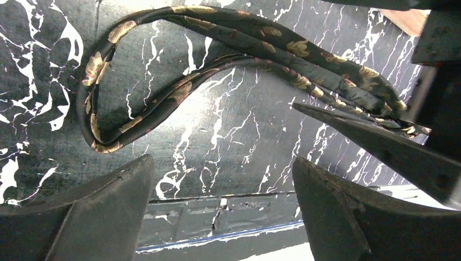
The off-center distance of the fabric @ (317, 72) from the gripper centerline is 106 mm right.
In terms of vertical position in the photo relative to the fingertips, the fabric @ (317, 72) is further up.
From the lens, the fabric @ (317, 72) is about 264 mm away.
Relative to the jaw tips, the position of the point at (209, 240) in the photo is lower.
